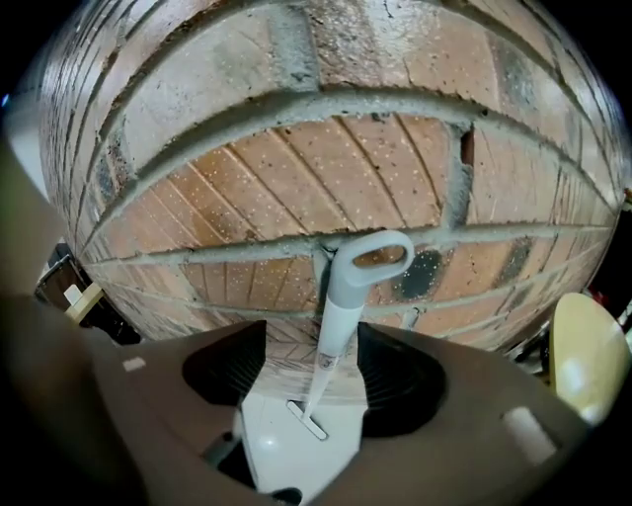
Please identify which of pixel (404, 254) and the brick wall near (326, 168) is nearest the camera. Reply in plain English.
The brick wall near (326, 168) sits closer.
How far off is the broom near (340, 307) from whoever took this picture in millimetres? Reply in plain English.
The broom near (340, 307) sits about 76 mm away.
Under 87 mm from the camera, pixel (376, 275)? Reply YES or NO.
YES
